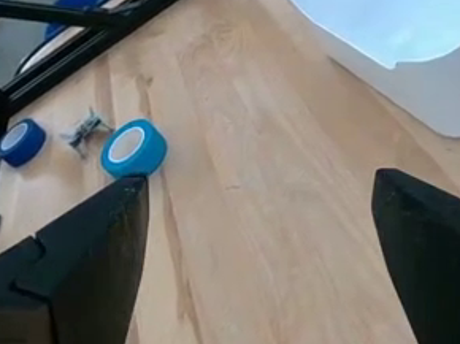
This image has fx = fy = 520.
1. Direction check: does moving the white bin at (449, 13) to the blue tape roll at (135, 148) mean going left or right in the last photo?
left
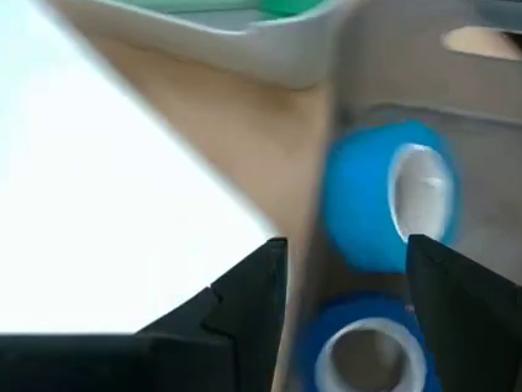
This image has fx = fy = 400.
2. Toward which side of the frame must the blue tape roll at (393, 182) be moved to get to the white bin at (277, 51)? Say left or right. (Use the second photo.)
left
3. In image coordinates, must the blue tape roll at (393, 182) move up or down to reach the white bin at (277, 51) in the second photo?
up
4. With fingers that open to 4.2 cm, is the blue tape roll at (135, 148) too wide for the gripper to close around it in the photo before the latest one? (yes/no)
Yes.
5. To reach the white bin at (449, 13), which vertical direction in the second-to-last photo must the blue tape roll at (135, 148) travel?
up
